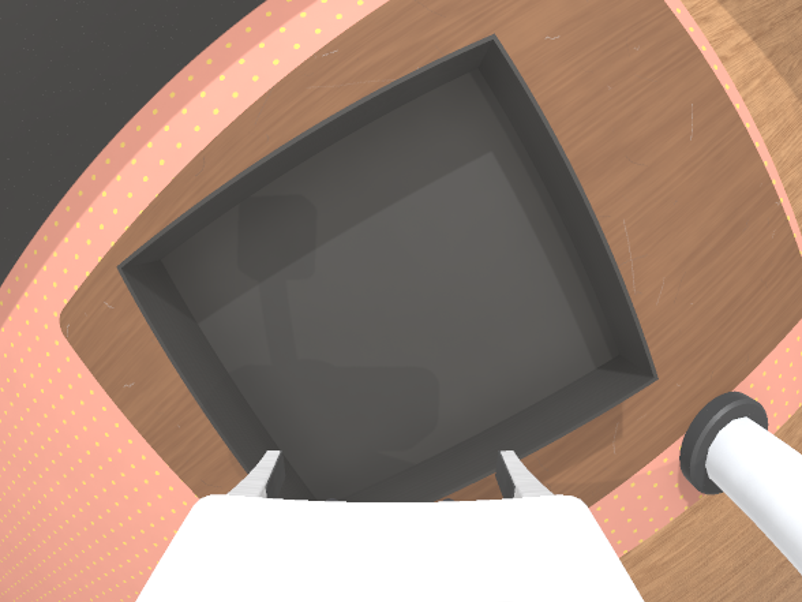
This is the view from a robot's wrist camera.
- shift to point the jaws at the bin @ column 398, row 292: 0 inches to the right, then 2 inches up
- the bin @ column 398, row 292 depth along approach from fingertips: 5 inches
- TCP approach distance point column 382, row 18: 5 inches
- fingers to point column 397, row 133 forward along the approach axis: 5 inches
- fingertips → point column 536, row 245: 7 inches
- claw alignment to point column 397, row 133: 0 inches to the right, then 6 inches up
